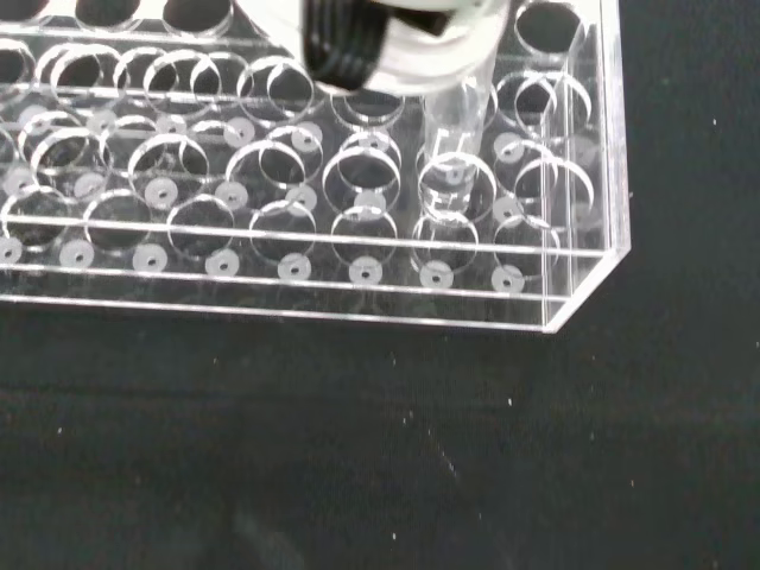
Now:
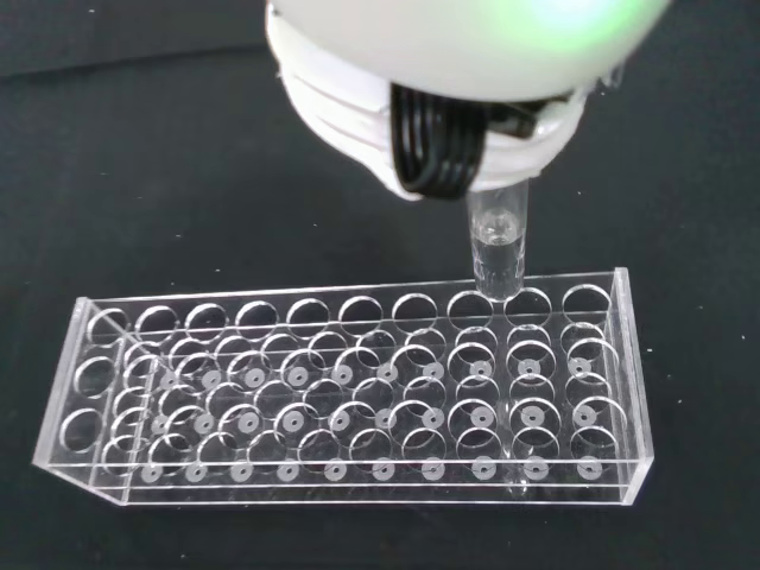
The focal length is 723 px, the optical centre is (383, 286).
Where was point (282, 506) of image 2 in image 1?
[64, 304]
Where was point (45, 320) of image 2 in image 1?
out of view
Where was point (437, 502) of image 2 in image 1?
[296, 315]
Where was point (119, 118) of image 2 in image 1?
out of view
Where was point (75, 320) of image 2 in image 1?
out of view
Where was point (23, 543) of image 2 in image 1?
out of view
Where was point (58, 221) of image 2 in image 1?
out of view
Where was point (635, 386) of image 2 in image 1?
[617, 140]
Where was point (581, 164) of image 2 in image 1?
out of view
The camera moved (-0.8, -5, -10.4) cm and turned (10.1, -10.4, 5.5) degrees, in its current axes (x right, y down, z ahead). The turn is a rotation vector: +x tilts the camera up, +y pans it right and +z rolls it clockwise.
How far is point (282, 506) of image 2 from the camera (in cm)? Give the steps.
In image 1: (64, 304)
Lens distortion: small
Corrected for the turn = (64, 304) rotated by (-10.1, 10.4, -5.5) degrees = (214, 452)
Disparity in x = 214 - 282 = -68 px
Pixels from centre = 214 - 383 = -169 px
Depth = (focal length * move right - pixels from centre * move ahead) / disparity = (723 * (-0.8) - (-169) * (-10.4)) / (-68) = (-578.4 - 1757.6) / (-68) = -2336 / (-68) = 34.4 cm
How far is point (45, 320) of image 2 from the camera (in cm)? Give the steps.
In image 1: out of view, so can't triangulate
Depth by eye ~ 43.1 cm
